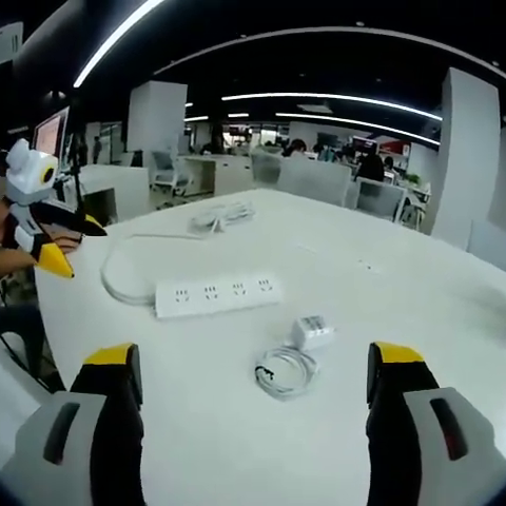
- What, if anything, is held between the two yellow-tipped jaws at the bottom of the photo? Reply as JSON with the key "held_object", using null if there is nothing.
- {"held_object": null}
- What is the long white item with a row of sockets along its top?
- A power strip
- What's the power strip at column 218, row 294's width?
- 5.4 cm
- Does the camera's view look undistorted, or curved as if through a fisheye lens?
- Curved, like a fisheye lens
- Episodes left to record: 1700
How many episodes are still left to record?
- 1700 episodes
